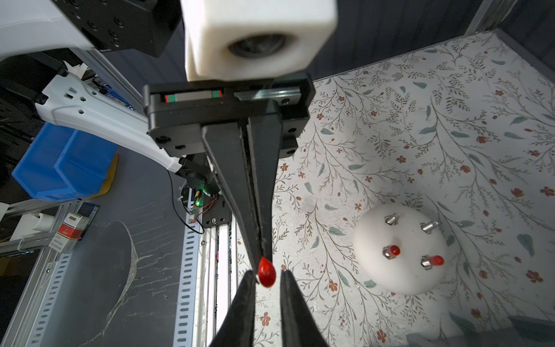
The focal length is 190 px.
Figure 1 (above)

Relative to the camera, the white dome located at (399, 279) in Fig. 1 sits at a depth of 25 centimeters.
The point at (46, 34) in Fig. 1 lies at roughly 16 centimeters from the camera.
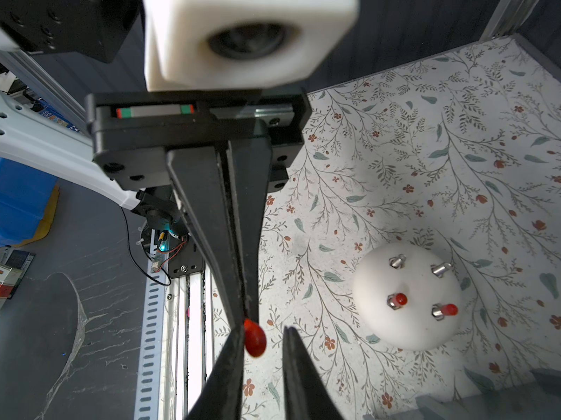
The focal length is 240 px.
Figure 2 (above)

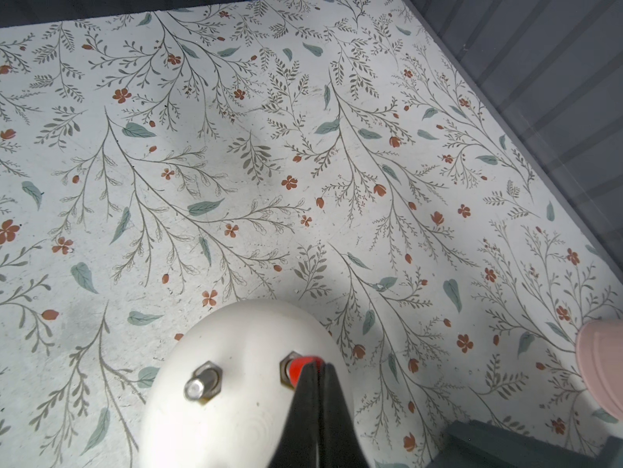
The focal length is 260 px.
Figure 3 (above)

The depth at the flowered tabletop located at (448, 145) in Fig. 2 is 45 centimeters.
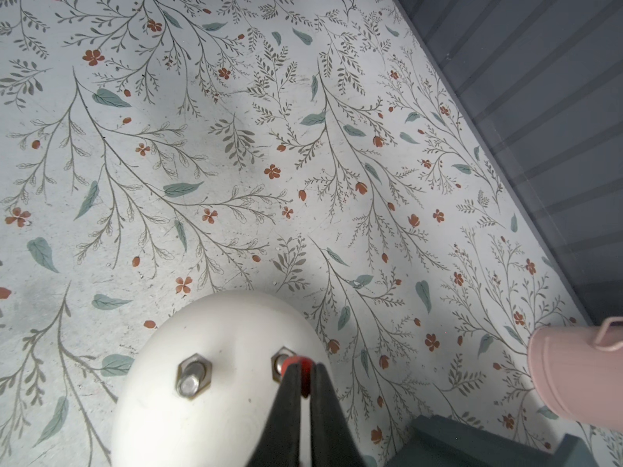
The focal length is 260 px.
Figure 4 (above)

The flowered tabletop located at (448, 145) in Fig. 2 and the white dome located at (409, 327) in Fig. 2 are 35 centimeters apart.
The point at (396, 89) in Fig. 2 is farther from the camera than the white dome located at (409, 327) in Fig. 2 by 27 centimeters.
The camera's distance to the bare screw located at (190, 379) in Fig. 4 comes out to 10 centimeters.
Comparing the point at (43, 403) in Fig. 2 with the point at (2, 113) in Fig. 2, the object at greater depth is the point at (43, 403) in Fig. 2.
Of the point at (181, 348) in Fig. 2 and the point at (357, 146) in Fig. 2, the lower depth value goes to the point at (181, 348) in Fig. 2.
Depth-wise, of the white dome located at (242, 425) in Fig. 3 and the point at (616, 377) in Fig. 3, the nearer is the white dome located at (242, 425) in Fig. 3.
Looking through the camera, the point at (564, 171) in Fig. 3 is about 36 centimeters away.
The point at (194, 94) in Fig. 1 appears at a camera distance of 10 centimeters.
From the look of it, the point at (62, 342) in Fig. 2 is 41 centimeters from the camera.
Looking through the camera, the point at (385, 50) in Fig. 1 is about 55 centimeters away.
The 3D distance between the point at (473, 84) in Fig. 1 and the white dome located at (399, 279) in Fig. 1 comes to 48 centimeters.
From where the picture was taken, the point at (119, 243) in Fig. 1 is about 50 centimeters away.
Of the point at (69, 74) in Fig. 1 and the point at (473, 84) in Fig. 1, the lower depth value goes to the point at (69, 74) in Fig. 1.
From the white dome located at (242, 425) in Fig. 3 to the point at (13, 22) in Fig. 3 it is 48 centimeters.
